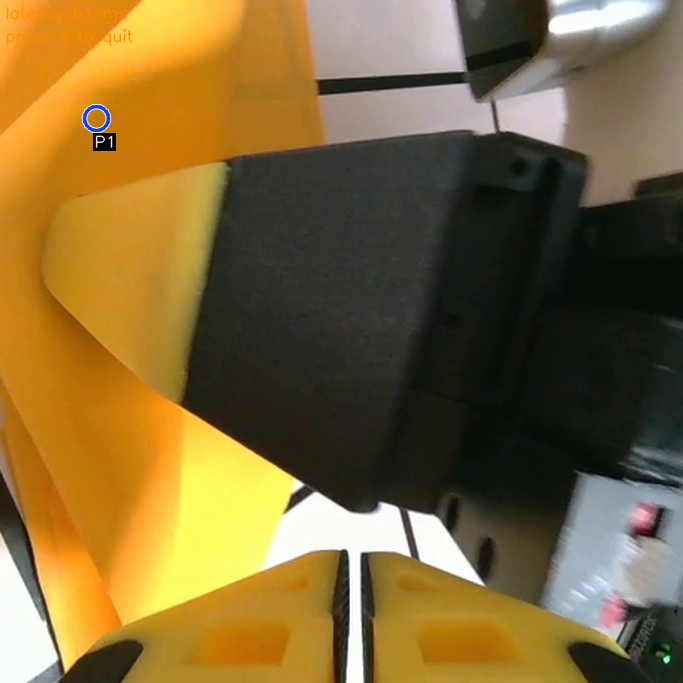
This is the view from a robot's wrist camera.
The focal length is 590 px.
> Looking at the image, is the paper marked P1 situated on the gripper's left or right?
left
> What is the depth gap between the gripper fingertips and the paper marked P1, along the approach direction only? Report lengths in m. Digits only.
0.051
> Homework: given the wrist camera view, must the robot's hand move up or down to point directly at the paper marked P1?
up
